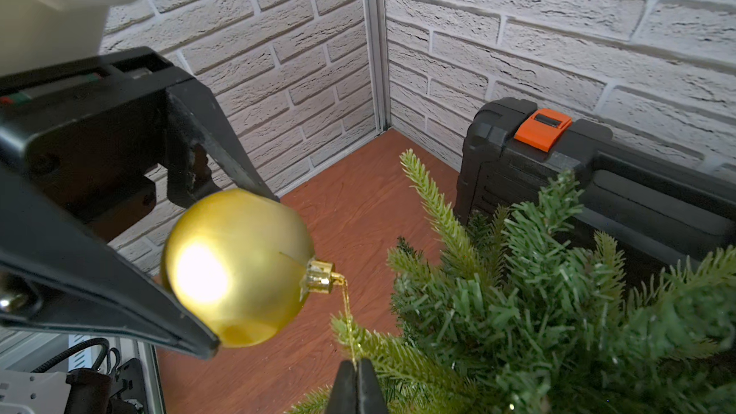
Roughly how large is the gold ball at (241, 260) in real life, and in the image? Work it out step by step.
Real span ≈ 5.2 cm
Opposite edges: (189, 208), (295, 315)
Apparent span = √((295 - 189)² + (315 - 208)²) = 151 px
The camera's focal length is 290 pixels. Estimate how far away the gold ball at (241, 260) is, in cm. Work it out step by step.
Depth = focal length × real span / apparent span = 290 × 5.2 / 151 = 10.0 cm
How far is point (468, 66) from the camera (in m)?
0.576
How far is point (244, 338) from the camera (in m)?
0.101
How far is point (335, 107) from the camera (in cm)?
76.3
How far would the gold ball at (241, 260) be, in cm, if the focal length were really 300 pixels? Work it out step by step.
Depth = focal length × real span / apparent span = 300 × 5.2 / 151 = 10.3 cm
